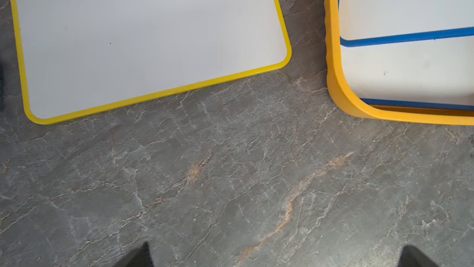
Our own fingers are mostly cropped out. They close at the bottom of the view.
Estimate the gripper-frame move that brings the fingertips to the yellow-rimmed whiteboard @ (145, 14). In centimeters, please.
14.5 cm to the left, 5.6 cm up and 25.8 cm forward
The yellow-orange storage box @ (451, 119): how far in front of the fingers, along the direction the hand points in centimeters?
Around 15.5 cm
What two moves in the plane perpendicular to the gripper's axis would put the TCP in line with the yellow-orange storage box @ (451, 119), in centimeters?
17.7 cm to the right and 2.2 cm down
